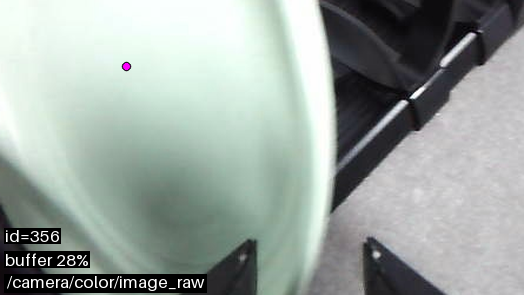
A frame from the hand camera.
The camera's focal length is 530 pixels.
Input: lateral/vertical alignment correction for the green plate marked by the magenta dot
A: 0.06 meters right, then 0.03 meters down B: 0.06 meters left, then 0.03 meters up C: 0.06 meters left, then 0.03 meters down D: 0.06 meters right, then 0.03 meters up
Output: B
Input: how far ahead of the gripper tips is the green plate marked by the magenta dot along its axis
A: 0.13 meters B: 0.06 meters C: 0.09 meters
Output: B
